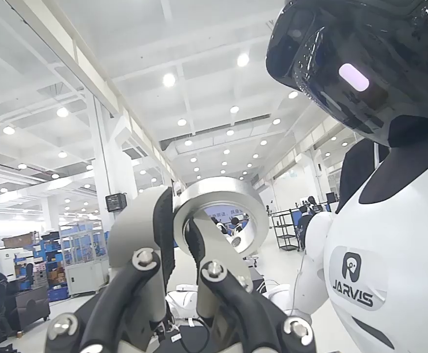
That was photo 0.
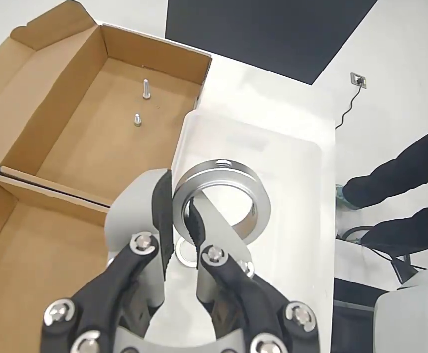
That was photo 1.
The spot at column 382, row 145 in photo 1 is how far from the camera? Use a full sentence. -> The depth of the spot at column 382, row 145 in photo 1 is 165 cm.
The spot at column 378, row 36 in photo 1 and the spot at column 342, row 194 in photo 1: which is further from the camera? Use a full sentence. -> Between the spot at column 378, row 36 in photo 1 and the spot at column 342, row 194 in photo 1, the object deeper in the scene is the spot at column 378, row 36 in photo 1.
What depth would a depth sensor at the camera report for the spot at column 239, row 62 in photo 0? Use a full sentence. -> The estimated depth of the spot at column 239, row 62 in photo 0 from the camera is 691 cm.
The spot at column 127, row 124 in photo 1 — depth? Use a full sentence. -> The spot at column 127, row 124 in photo 1 sits 41 cm from the camera.
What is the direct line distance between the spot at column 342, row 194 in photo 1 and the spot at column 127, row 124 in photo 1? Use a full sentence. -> The Euclidean distance from the spot at column 342, row 194 in photo 1 to the spot at column 127, row 124 in photo 1 measures 119 cm.
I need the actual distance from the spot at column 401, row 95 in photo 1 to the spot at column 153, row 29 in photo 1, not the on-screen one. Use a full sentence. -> The segment joining the spot at column 401, row 95 in photo 1 and the spot at column 153, row 29 in photo 1 has a length of 190 cm.
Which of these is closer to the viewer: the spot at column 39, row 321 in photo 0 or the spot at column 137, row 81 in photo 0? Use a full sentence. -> Of the two, the spot at column 39, row 321 in photo 0 and the spot at column 137, row 81 in photo 0, the one nearest the camera is the spot at column 39, row 321 in photo 0.
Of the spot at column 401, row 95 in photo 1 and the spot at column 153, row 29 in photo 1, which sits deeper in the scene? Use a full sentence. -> Of the spot at column 401, row 95 in photo 1 and the spot at column 153, row 29 in photo 1, the more distant from the viewpoint is the spot at column 401, row 95 in photo 1.
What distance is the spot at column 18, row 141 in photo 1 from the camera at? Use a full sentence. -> The range from the camera to the spot at column 18, row 141 in photo 1 is 29 cm.
